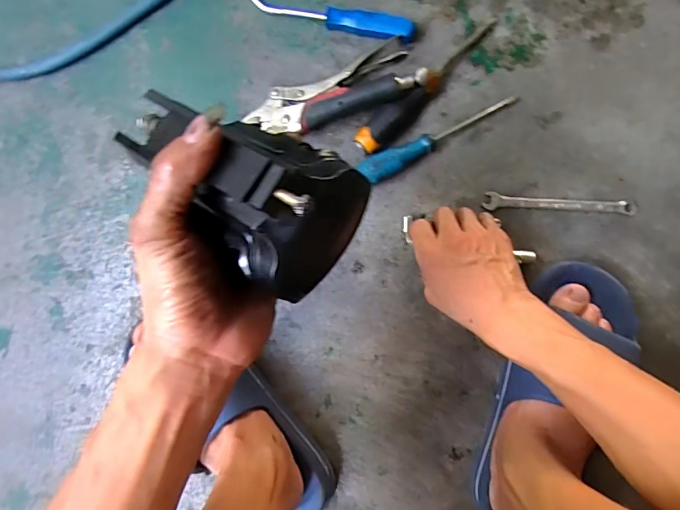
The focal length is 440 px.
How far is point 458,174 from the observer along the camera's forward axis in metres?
0.489

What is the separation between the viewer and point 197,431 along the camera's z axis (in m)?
0.248

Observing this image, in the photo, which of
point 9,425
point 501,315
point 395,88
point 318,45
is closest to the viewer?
point 501,315

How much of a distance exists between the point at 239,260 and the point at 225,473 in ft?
0.765

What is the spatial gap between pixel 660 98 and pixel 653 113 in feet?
0.057

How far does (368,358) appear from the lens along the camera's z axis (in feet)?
1.636

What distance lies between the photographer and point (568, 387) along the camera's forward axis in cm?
33.4

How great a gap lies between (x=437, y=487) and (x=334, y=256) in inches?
14.46

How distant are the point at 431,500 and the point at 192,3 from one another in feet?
2.056

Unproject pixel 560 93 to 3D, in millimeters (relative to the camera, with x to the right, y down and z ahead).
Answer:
(238, -174, 478)

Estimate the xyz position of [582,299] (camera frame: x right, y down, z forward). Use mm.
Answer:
(243, 45, 443)

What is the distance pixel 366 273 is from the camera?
0.502 metres

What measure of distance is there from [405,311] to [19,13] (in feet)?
1.951

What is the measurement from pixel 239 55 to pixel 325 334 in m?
0.337

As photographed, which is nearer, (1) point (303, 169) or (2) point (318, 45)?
(1) point (303, 169)

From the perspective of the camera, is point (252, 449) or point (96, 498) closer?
point (96, 498)

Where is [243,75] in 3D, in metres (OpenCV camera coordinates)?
(-0.112, -0.210, 0.522)

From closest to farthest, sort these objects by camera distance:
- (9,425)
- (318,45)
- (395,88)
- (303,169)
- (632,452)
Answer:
1. (303,169)
2. (632,452)
3. (395,88)
4. (318,45)
5. (9,425)

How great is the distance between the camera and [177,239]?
0.712 feet

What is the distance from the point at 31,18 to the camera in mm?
553

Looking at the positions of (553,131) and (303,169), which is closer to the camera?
(303,169)

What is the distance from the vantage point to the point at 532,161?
48.0 centimetres

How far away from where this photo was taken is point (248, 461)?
389 millimetres
